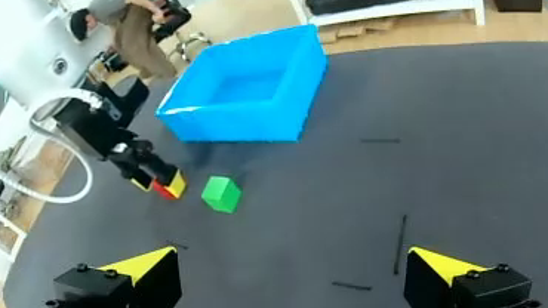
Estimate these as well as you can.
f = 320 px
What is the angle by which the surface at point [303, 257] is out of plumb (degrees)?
90
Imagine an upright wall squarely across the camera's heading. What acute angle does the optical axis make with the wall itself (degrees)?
48
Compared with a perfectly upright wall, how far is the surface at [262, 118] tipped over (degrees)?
4
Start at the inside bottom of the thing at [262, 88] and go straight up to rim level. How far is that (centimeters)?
7.1
